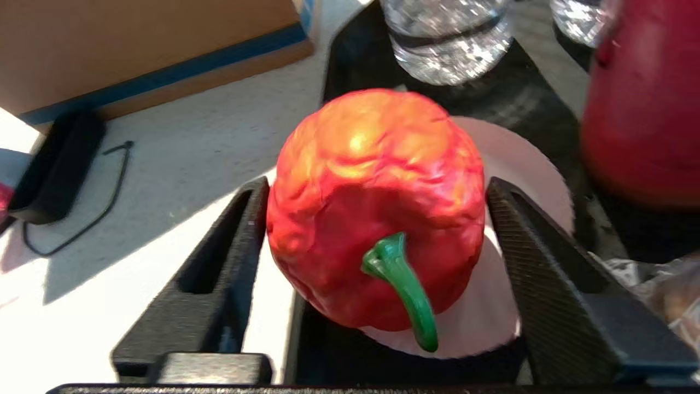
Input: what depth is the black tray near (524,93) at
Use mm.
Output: The black tray near (524,93) sits about 215 mm away.
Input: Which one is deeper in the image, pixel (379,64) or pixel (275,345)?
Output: Pixel (379,64), I'd say.
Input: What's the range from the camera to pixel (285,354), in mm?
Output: 177 mm.
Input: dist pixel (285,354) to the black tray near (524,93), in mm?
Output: It's about 201 mm.
